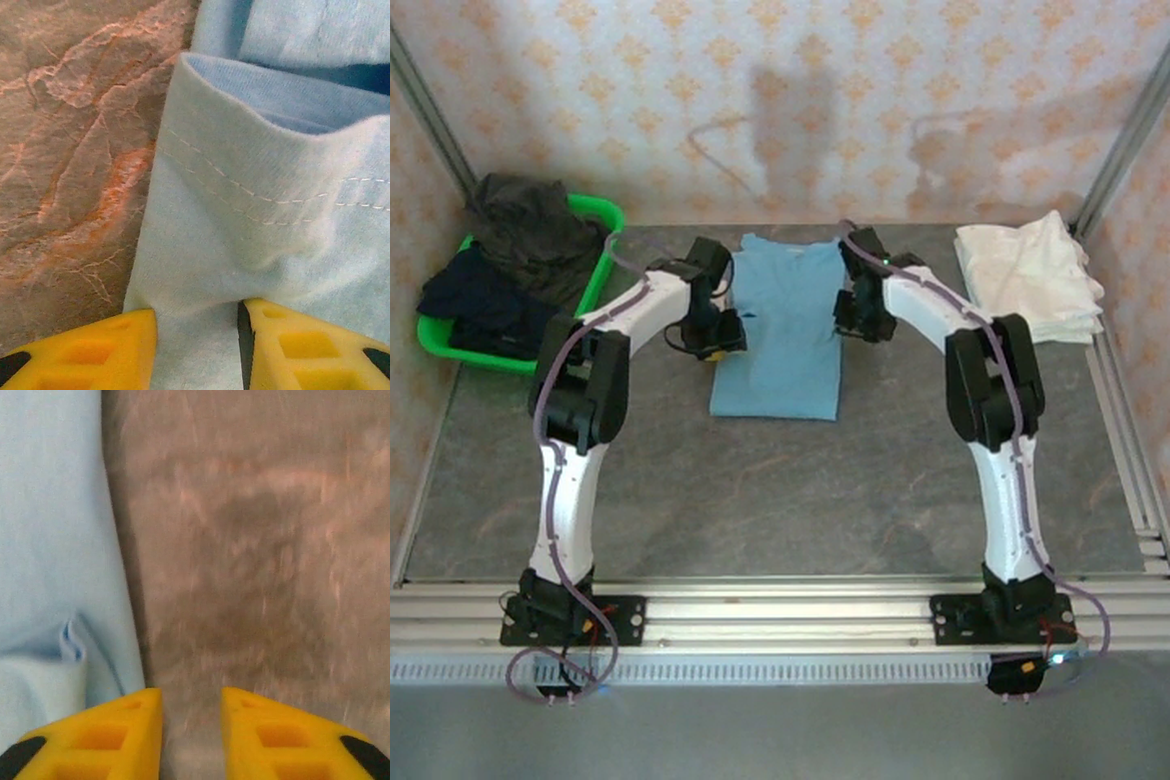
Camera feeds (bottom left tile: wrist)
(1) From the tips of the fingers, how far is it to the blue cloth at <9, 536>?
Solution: about 84 millimeters
